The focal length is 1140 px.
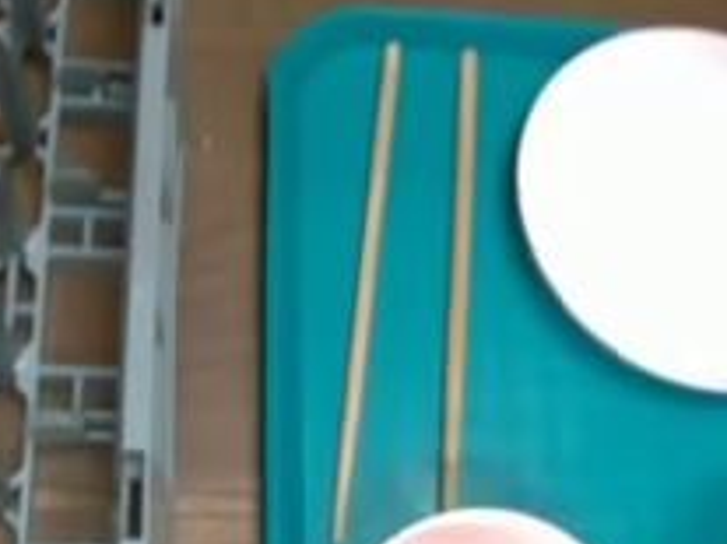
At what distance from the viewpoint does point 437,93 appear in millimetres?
553

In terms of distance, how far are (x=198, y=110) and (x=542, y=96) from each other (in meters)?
0.159

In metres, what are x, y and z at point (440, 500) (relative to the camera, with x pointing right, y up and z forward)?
(0.033, -0.096, 0.471)

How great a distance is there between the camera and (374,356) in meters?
0.494

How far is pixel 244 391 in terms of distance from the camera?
1.586 feet

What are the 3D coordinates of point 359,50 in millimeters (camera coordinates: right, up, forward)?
(-1, 104, 555)

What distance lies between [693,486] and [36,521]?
27.7cm

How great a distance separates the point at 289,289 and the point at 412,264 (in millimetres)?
58

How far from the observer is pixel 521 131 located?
0.551m

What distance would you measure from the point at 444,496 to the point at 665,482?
101 mm

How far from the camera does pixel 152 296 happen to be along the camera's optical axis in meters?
0.388

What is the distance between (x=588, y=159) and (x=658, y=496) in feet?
0.528

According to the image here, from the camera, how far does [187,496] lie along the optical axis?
462 mm

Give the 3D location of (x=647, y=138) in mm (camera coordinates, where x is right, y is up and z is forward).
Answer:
(137, 63, 554)

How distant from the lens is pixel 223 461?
47.0 cm

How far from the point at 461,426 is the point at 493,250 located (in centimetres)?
8.6

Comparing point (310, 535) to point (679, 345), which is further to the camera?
point (679, 345)

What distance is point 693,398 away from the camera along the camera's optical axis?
51.0 cm

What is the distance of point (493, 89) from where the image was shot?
0.559 meters
